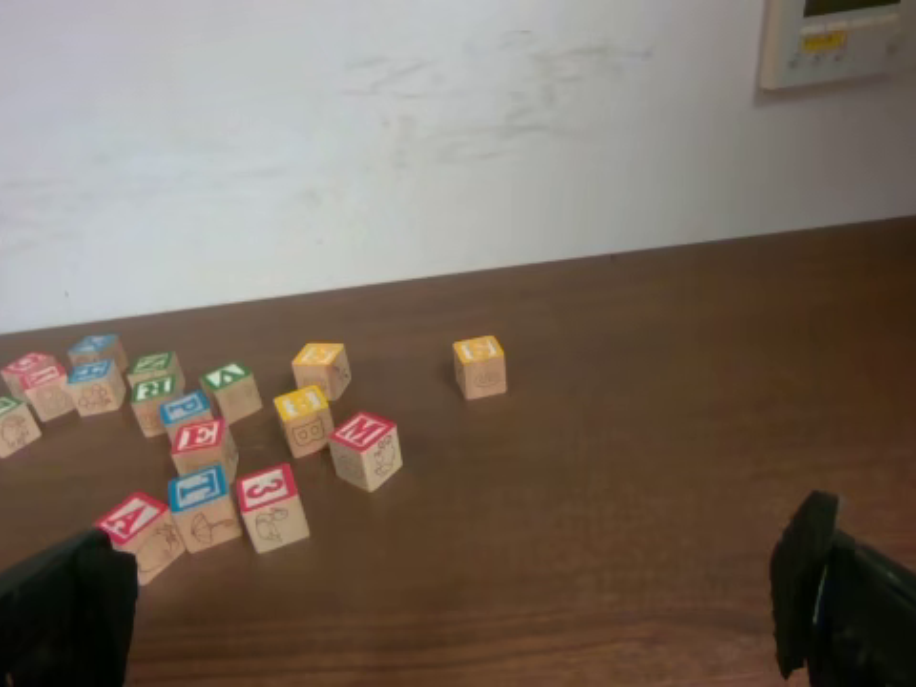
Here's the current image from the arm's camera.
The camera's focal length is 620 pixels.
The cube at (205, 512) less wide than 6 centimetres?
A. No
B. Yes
B.

